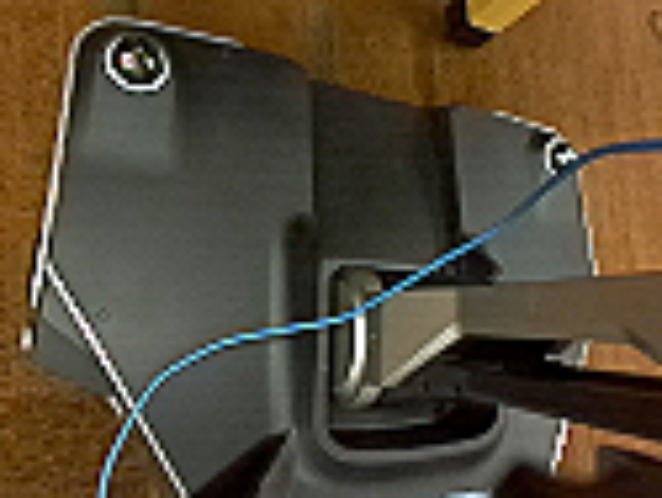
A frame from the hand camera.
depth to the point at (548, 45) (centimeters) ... 109.8
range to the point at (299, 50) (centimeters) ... 83.8
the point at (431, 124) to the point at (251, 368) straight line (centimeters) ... 38.3
